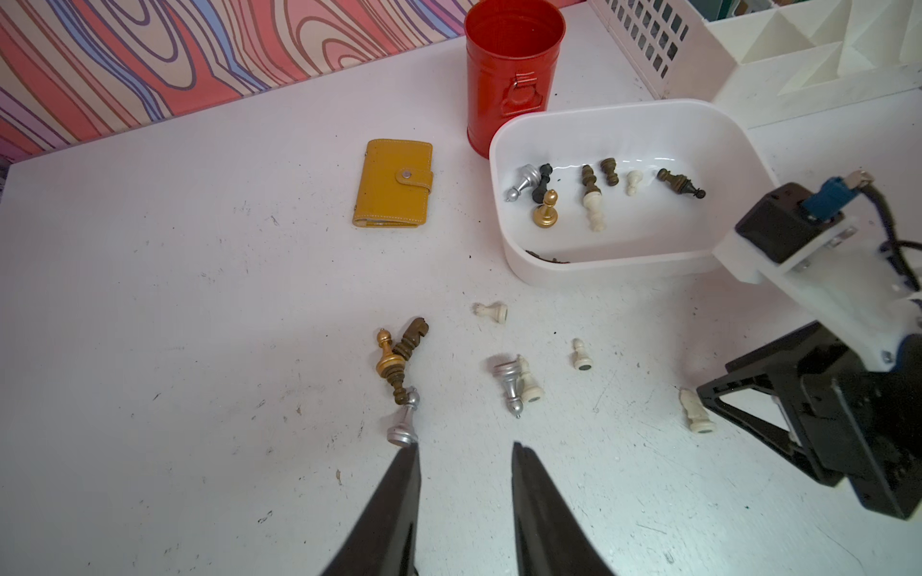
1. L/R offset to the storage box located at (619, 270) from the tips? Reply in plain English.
Lining my fingers up with the storage box located at (619, 270) takes a sideways move of 13.1 cm right.
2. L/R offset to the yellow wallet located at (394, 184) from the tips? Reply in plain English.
Lining my fingers up with the yellow wallet located at (394, 184) takes a sideways move of 7.4 cm left.
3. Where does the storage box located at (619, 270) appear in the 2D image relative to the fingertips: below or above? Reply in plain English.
In the 2D image, the storage box located at (619, 270) is above the fingertips.
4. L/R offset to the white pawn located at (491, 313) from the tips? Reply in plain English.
Lining my fingers up with the white pawn located at (491, 313) takes a sideways move of 2.7 cm right.
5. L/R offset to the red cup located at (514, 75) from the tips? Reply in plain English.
Lining my fingers up with the red cup located at (514, 75) takes a sideways move of 4.8 cm right.
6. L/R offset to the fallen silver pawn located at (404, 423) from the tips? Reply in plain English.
Lining my fingers up with the fallen silver pawn located at (404, 423) takes a sideways move of 4.7 cm left.
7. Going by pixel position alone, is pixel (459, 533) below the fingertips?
Yes.
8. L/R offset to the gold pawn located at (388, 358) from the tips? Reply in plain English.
Lining my fingers up with the gold pawn located at (388, 358) takes a sideways move of 6.3 cm left.
